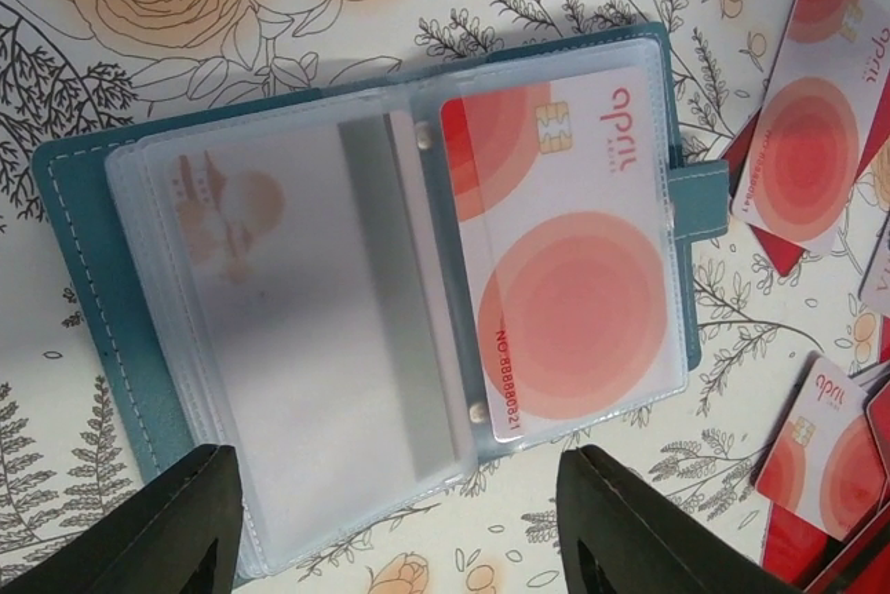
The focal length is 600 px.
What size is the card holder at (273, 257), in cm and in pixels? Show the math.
True size: about 14.8 cm
Edge pixels: (109, 377), (681, 168)
Apparent size = sqrt((681 - 109)^2 + (377 - 168)^2) = 609 px
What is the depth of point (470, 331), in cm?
14.4
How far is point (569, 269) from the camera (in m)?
0.147
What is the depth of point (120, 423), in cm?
12.6
